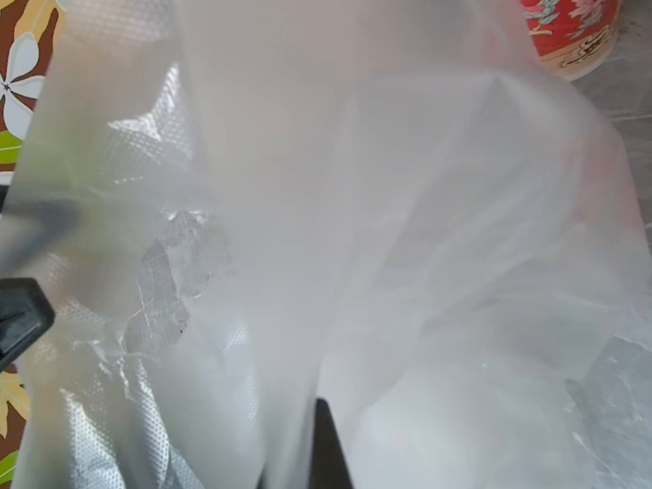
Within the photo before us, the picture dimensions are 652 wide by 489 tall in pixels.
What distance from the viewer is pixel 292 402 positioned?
0.285 ft

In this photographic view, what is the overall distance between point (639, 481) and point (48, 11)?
0.777 m

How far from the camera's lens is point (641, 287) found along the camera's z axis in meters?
0.242

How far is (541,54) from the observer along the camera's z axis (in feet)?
0.768

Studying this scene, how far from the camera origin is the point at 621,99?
0.254 m

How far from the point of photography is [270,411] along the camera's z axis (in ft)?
0.272

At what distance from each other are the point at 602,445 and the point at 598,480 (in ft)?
0.059

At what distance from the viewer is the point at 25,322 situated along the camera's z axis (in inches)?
4.02

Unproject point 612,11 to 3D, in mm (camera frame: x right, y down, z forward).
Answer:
(156, -120, 214)

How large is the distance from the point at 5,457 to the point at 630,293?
803 mm

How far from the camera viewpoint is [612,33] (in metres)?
0.238

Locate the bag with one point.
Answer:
(342,159)

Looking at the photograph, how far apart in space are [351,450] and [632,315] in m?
0.180

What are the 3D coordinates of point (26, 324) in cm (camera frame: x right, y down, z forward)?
(-8.3, 2.0, 10.3)

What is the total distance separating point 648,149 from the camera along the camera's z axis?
0.804 feet
